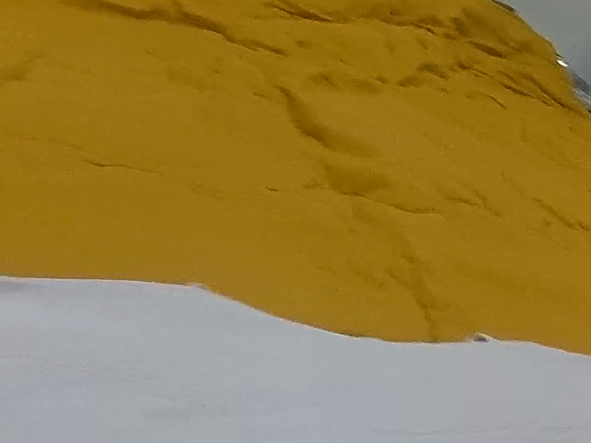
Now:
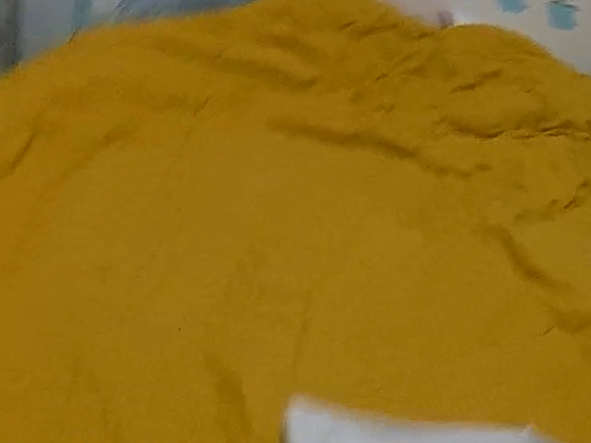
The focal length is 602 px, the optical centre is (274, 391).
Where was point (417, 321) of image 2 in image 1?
[112, 168]
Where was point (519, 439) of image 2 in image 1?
[190, 305]
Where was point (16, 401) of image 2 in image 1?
out of view
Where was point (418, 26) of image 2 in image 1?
out of view
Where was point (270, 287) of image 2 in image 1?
out of view
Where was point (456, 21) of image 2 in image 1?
out of view
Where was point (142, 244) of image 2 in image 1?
out of view
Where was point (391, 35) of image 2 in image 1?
out of view
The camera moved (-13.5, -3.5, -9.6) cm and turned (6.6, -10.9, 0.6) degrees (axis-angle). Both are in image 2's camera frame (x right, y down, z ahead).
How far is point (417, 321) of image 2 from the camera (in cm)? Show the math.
Same point in image 1: (112, 168)
Lens distortion: too large to triangulate
Depth ~ 43.3 cm
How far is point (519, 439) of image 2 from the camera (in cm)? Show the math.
Same point in image 1: (190, 305)
Lens distortion: too large to triangulate
Depth ~ 33.8 cm
